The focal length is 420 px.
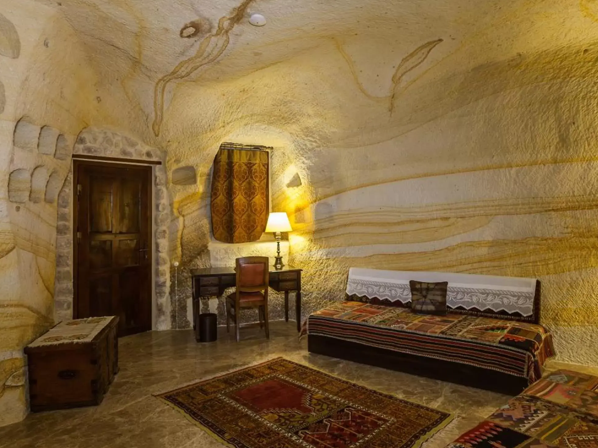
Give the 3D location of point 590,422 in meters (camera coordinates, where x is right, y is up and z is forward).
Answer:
(1.20, -0.82, 1.74)

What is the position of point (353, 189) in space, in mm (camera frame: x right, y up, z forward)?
(634, 405, 4894)

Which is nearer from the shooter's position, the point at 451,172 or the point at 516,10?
the point at 516,10

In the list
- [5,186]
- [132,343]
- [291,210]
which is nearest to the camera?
[5,186]

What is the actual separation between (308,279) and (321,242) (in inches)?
20.0

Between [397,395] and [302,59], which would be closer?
[397,395]

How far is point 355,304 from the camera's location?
174 inches

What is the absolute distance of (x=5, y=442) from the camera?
260 cm

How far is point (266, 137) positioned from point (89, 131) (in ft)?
6.60

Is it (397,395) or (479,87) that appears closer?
(397,395)

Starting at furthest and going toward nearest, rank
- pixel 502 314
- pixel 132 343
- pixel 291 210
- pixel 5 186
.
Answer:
1. pixel 291 210
2. pixel 132 343
3. pixel 502 314
4. pixel 5 186

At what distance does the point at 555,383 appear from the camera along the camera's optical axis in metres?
2.15

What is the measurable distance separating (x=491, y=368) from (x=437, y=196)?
5.74ft

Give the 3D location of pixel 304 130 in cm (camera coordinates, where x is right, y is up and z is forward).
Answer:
(7, 114, 514)

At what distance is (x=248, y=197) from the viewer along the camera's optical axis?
5515 mm

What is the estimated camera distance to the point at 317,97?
15.5ft

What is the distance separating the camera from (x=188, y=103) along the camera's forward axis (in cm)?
457

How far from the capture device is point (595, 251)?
3373 mm

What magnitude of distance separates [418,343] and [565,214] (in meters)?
1.64

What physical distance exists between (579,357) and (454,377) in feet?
3.73

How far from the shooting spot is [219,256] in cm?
540

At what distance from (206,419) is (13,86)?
8.17 feet

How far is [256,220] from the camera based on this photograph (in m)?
5.56
